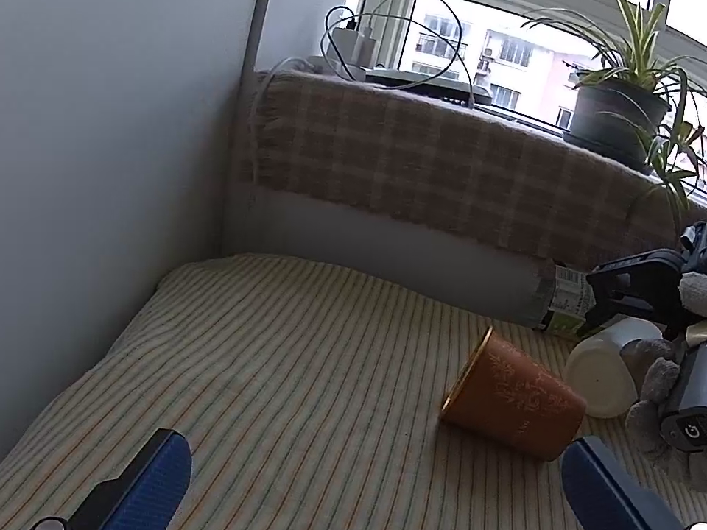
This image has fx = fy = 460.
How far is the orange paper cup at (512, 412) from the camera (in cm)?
29.5
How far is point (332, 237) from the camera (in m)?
0.53
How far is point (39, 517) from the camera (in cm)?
16.1
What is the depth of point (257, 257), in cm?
48.5
